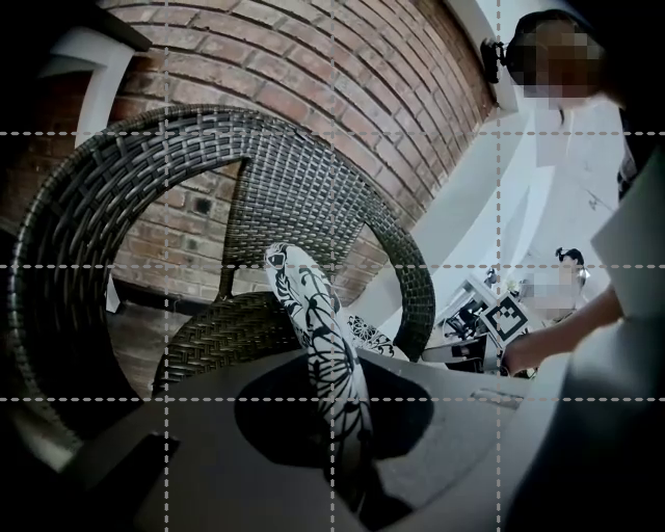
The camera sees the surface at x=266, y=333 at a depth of 236mm.
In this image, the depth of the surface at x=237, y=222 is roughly 211mm.
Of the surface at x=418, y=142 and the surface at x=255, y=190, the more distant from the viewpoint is the surface at x=418, y=142.
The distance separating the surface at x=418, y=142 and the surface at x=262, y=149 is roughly 489mm.
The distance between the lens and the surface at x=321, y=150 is 260mm.
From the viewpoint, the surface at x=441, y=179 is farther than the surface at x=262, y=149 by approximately 327mm.
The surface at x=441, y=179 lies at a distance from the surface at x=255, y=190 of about 683mm.
